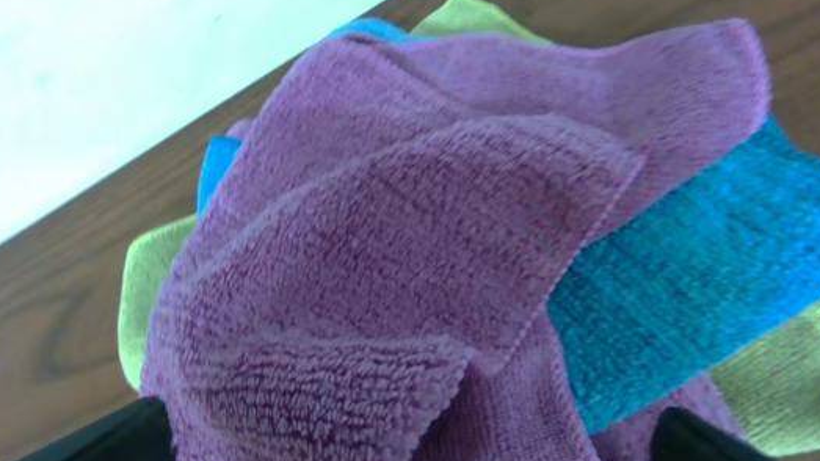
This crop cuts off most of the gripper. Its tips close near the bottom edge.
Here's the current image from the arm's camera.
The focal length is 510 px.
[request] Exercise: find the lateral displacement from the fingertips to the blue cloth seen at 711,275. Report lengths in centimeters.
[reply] 8cm to the right
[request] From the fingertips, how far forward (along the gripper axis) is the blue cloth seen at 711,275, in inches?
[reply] approximately 2in
